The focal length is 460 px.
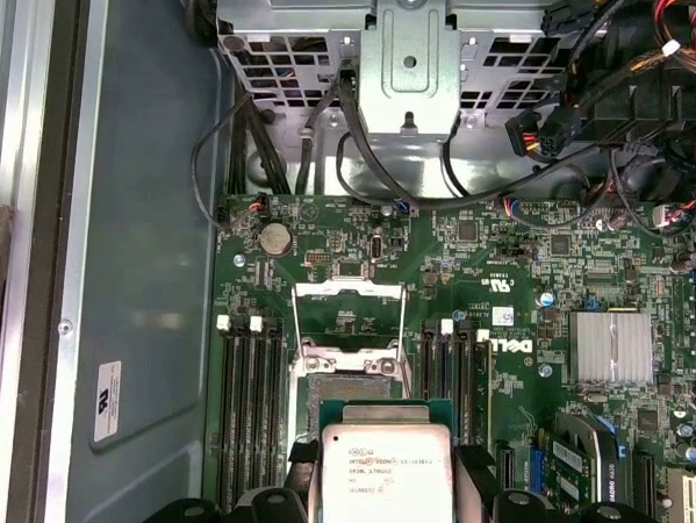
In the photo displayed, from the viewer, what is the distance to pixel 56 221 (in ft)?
0.50

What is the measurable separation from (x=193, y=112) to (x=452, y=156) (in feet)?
0.55

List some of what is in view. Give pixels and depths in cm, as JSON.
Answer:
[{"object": "cover", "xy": [350, 288], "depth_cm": 29.4}]

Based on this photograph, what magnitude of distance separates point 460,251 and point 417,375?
0.272 ft

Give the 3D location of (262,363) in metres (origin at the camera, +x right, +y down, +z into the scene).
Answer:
(-0.054, 0.064, 0.289)

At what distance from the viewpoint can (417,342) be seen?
28.7 cm

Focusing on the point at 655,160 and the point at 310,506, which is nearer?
the point at 310,506

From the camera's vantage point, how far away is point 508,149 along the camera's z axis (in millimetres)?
312

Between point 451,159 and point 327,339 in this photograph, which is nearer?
point 327,339

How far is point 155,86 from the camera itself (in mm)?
218

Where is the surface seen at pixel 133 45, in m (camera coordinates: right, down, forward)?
(-0.091, -0.091, 0.195)

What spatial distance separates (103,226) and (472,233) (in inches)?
8.21

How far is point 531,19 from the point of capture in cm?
22.5

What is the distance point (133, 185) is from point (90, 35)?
6.1 centimetres

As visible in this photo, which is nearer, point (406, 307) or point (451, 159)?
point (406, 307)

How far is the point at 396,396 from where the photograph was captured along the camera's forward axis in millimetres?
282

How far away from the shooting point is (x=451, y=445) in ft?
0.45

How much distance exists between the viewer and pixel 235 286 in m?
0.30
